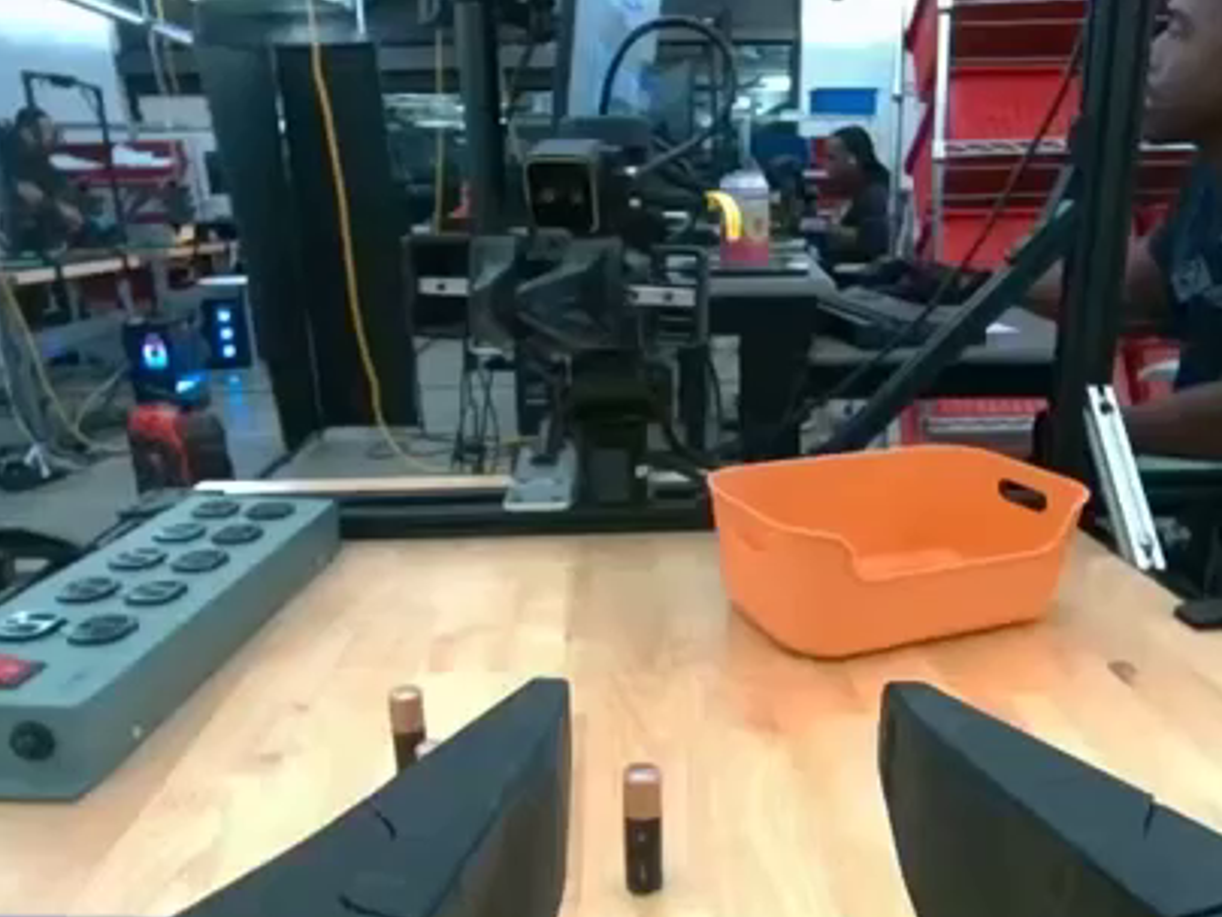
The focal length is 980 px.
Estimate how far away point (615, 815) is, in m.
0.435
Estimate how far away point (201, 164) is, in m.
5.141
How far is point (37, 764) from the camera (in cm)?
46.4
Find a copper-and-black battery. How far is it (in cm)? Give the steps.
Pixel: (642, 779)
Edge pixels: (642, 764), (642, 894)
Span in the image = 894 − 764 = 130 px
Physical span ≈ 5.1 cm
Depth = focal length × physical span ÷ span in the image = 980 × 5.1 ÷ 130 = 38.4 cm
